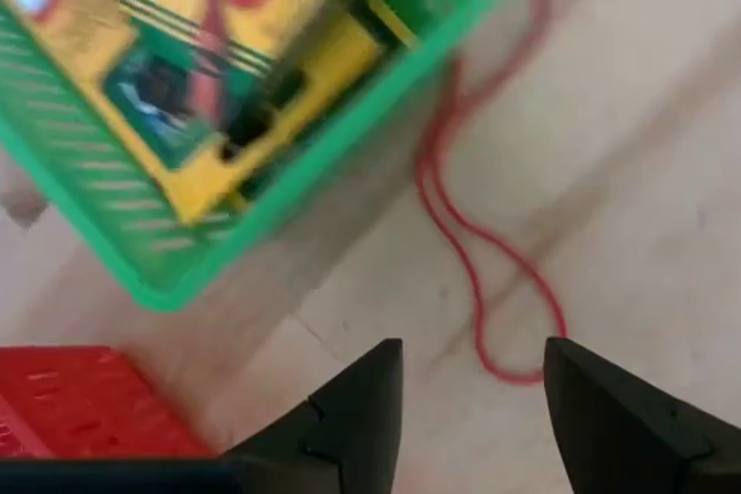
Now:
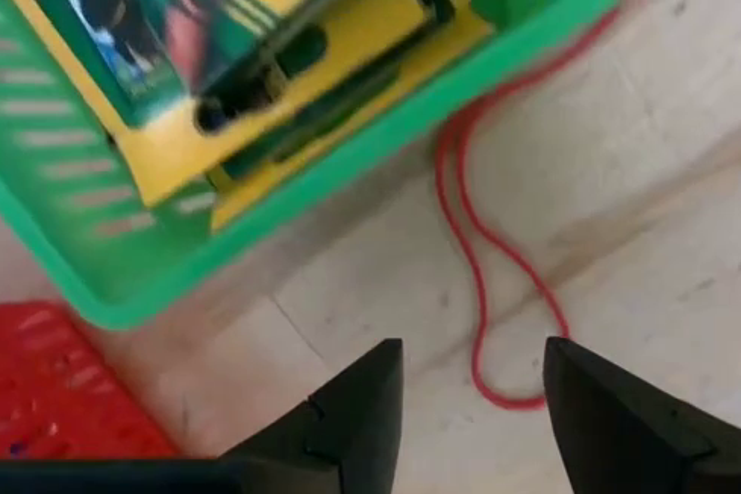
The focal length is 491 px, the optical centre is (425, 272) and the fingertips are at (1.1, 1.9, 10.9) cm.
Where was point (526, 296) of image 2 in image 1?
[514, 278]
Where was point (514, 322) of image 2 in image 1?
[508, 303]
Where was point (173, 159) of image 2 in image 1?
[202, 185]
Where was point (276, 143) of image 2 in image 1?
[277, 163]
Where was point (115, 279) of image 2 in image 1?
[164, 278]
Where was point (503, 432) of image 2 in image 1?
[517, 409]
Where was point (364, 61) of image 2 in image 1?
[337, 87]
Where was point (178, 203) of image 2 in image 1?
[210, 233]
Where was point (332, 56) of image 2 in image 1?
[313, 90]
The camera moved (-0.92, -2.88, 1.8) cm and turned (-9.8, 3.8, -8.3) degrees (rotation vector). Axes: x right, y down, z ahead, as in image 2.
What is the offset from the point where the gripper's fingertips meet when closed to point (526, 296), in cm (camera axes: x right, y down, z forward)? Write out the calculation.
In image 1: (514, 278)
Lens distortion: small
With the camera's turn undone = (514, 278) rotated by (9.8, -3.8, 8.3) degrees = (486, 205)
Shift in y = 205 - 296 = -91 px
Pixels from centre = 205 - 272 = -67 px
Depth = (focal length * move down - pixels from centre * move ahead) / shift = (491 * (-2.88) - (-67) * 1.8) / (-91) = (-1414.08 - (-120.6)) / (-91) = -1293.48 / (-91) = 14.2 cm
Right of the camera = (x - centre x) * depth / focal length = (526 - 425) * 14.2 / 491 = 2.9 cm
Down from the camera = (y - centre y) * depth / focal length = (296 - 272) * 14.2 / 491 = 0.7 cm
From the fingertips = (right, down, depth) - fingertips = (2.9, 0.7, 14.2) - (1.1, 1.9, 10.9) = (1.8, -1.2, 3.3) cm
Between the fingers? no
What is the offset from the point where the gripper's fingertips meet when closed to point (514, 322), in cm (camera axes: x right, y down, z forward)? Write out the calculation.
In image 1: (508, 303)
Lens distortion: small
With the camera's turn undone = (508, 303) rotated by (9.8, -3.8, 8.3) degrees = (476, 228)
Shift in y = 228 - 322 = -94 px
Pixels from centre = 228 - 272 = -44 px
Depth = (focal length * move down - pixels from centre * move ahead) / shift = (491 * (-2.88) - (-44) * 1.8) / (-94) = (-1414.08 - (-79.2)) / (-94) = -1334.88 / (-94) = 14.2 cm
Right of the camera = (x - centre x) * depth / focal length = (514 - 425) * 14.2 / 491 = 2.6 cm
Down from the camera = (y - centre y) * depth / focal length = (322 - 272) * 14.2 / 491 = 1.4 cm
From the fingertips = (right, down, depth) - fingertips = (2.6, 1.4, 14.2) - (1.1, 1.9, 10.9) = (1.5, -0.5, 3.3) cm
Between the fingers? no
